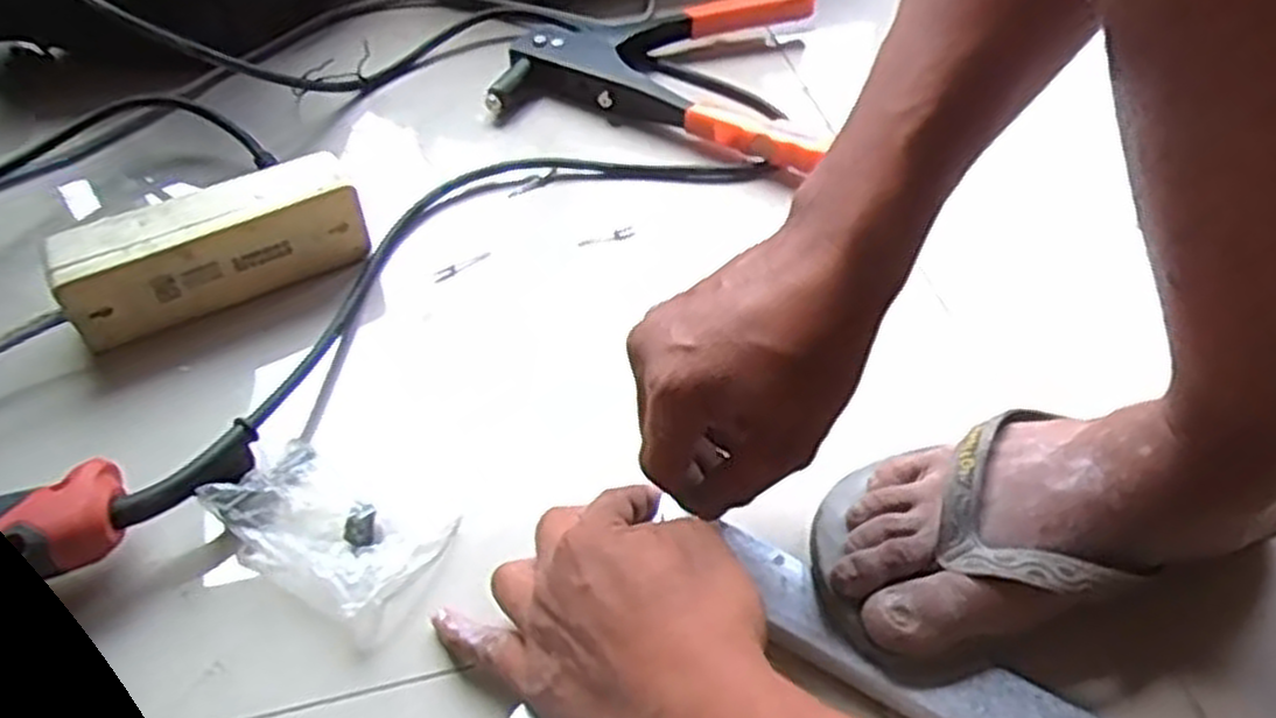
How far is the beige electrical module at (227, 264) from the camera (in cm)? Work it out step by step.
Opposite edges: (53, 299), (359, 197)
True size ≈ 17.7 cm
Size in pixels = √((359 − 53)² + (299 − 197)²) = 323 px
Focal length ≈ 910 px
Depth = focal length × true size / size in pixels = 910 × 17.7 / 323 = 49.9 cm
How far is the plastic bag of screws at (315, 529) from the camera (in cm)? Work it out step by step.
Opposite edges: (201, 487), (400, 626)
True size ≈ 11.0 cm
Size in pixels = √((400 − 201)² + (626 − 487)²) = 243 px
Depth = focal length × true size / size in pixels = 910 × 11.0 / 243 = 41.2 cm
